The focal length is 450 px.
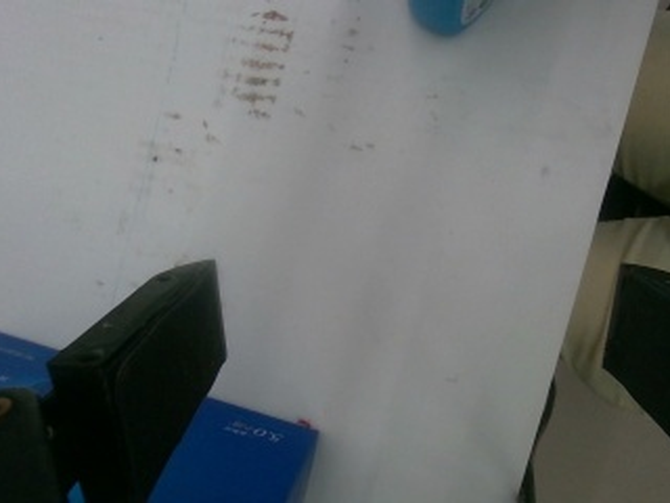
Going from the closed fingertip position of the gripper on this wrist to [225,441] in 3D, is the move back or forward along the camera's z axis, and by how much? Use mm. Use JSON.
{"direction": "forward", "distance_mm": 153}

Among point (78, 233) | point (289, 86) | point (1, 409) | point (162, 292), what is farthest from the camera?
point (78, 233)

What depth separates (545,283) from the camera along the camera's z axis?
0.285 m

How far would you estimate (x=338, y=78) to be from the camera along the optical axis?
1.001 feet

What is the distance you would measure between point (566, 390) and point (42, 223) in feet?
2.755

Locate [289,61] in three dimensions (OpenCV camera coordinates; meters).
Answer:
(-0.030, -0.129, 0.310)

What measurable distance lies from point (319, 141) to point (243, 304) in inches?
4.79

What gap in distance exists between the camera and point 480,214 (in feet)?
0.955

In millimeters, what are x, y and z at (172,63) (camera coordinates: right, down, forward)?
(-112, -130, 322)

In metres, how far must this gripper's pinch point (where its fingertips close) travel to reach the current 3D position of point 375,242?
0.190

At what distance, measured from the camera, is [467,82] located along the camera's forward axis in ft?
0.960

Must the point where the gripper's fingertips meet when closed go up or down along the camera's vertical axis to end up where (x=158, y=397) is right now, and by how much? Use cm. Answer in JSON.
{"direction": "down", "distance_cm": 1.7}

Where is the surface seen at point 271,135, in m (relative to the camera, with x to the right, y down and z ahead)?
(-0.043, -0.079, 0.311)

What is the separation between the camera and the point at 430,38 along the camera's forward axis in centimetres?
29.6

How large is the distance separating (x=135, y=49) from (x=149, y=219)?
0.120 metres

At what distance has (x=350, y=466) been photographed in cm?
30.2

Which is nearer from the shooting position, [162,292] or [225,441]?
[162,292]

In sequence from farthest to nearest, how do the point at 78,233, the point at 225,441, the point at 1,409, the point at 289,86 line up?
the point at 78,233 > the point at 289,86 > the point at 225,441 > the point at 1,409

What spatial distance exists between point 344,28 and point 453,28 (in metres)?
0.073

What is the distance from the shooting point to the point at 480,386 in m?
0.290

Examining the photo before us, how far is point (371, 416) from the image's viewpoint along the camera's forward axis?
30.0 cm

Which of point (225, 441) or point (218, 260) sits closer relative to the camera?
point (225, 441)

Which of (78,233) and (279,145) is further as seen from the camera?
(78,233)

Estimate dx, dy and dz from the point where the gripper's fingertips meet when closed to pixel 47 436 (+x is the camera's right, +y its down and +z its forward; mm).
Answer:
(-55, 17, -51)

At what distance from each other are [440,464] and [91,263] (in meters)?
0.277

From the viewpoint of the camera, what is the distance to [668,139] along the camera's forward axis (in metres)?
0.393

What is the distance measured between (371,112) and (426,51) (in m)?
0.054
